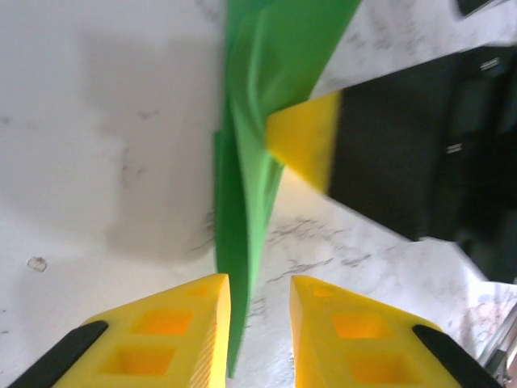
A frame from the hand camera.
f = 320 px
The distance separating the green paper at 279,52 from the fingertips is 4 in.
